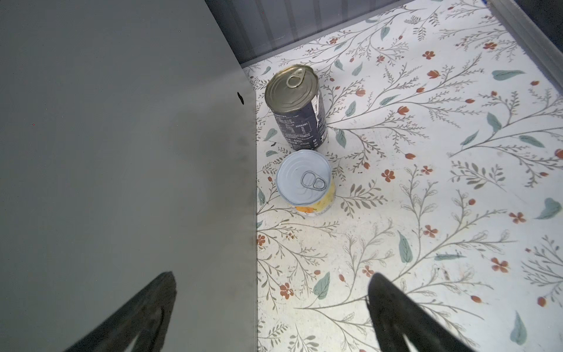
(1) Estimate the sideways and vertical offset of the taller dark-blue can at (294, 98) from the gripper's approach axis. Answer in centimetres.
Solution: Shift 3.3 cm right and 5.2 cm up.
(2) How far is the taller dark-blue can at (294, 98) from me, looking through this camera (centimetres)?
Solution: Close to 25.6 cm.
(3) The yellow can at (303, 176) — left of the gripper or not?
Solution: nope
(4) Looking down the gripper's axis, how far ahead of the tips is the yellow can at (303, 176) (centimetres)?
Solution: 16.7 cm.
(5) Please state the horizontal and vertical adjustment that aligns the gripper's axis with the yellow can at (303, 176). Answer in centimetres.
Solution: It's 4.5 cm right and 3.5 cm down in the gripper's frame.
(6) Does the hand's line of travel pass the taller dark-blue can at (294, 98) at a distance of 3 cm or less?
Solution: nope
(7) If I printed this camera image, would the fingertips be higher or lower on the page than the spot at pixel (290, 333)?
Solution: In the camera image, the fingertips appear higher than the spot at pixel (290, 333).
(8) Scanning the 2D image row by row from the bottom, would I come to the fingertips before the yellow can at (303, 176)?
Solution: Yep.
